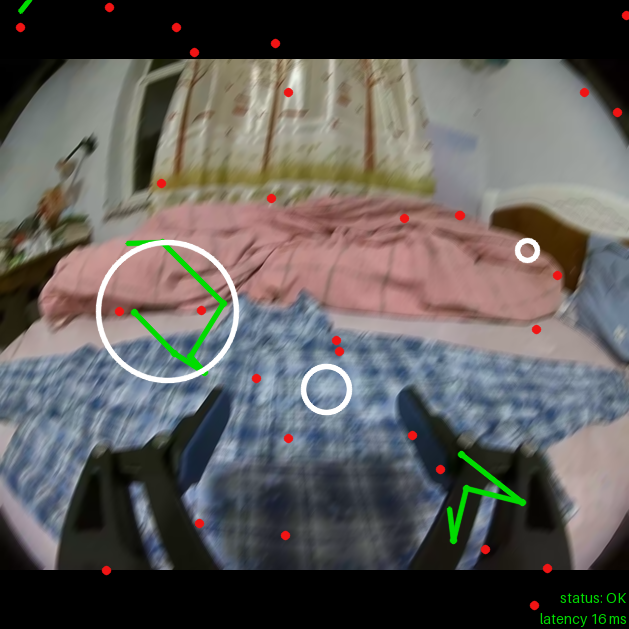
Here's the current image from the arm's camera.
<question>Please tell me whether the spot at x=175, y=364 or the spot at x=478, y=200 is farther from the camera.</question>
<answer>the spot at x=478, y=200</answer>
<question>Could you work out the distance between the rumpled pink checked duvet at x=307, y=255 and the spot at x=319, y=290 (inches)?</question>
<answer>around 3.8 in</answer>
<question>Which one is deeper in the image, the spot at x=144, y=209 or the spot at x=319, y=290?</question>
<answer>the spot at x=144, y=209</answer>
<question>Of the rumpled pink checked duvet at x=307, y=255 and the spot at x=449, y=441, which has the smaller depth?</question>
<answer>the spot at x=449, y=441</answer>
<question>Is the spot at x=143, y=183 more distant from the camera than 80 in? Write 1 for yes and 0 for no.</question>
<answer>0</answer>
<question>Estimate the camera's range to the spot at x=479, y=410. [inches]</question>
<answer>around 9.3 in</answer>
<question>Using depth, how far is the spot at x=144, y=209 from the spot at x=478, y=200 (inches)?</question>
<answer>around 73.9 in</answer>
